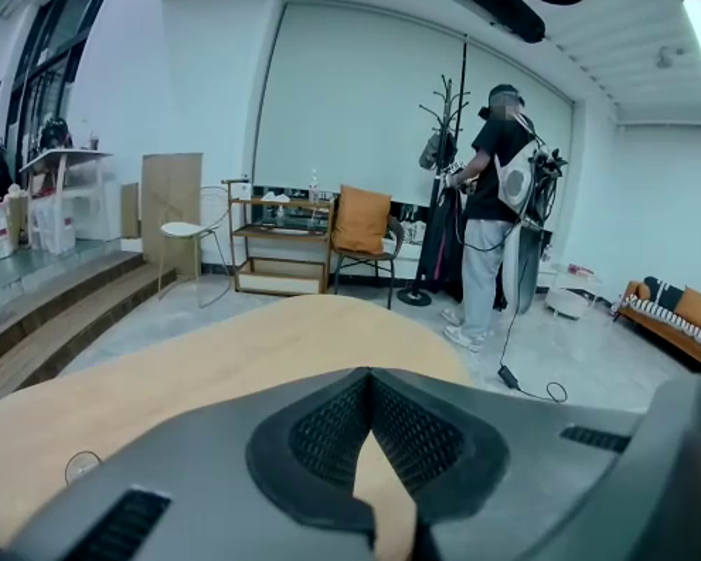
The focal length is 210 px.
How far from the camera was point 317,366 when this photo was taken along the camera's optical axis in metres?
0.375

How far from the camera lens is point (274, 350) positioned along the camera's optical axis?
39.8cm

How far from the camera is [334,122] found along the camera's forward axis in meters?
1.476

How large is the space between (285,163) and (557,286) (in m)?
3.441

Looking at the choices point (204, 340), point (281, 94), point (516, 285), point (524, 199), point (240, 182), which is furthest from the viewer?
point (281, 94)

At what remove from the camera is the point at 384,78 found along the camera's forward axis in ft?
4.393

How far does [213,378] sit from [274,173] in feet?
5.609

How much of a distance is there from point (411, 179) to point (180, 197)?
6.341 feet

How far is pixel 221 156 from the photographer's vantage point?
134.4 cm

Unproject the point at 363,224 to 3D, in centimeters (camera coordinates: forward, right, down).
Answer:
(146.4, 8.7, -39.4)

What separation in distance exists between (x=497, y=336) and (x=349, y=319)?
1281mm

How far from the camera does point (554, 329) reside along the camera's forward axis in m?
1.344

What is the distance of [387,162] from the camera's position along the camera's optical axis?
163.1 centimetres

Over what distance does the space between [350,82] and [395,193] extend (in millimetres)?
1031

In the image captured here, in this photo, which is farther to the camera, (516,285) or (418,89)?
(418,89)

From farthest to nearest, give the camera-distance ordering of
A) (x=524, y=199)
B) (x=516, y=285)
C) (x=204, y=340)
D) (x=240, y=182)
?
(x=240, y=182) > (x=516, y=285) > (x=524, y=199) > (x=204, y=340)

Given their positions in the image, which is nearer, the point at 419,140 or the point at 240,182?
the point at 240,182

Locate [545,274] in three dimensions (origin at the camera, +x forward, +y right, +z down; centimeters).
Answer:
(198.7, 234.2, -3.6)

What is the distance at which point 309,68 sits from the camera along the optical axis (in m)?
1.274

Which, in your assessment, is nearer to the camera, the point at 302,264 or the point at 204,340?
the point at 204,340

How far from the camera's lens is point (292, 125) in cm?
146.1

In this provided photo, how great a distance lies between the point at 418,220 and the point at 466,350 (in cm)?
123.6

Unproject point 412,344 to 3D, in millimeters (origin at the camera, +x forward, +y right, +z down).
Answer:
(453, 136, 144)
